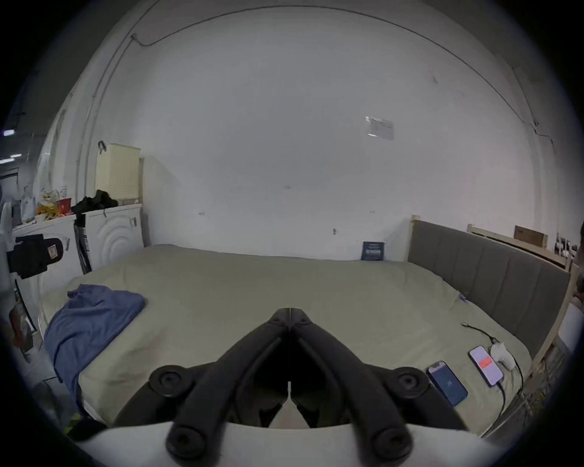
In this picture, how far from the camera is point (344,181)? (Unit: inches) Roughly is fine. 43
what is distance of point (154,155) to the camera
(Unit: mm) 1105
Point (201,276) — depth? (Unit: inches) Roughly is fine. 30
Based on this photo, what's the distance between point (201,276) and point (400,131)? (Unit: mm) 1621
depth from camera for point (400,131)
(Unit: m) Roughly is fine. 1.00
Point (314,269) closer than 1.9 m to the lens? Yep.
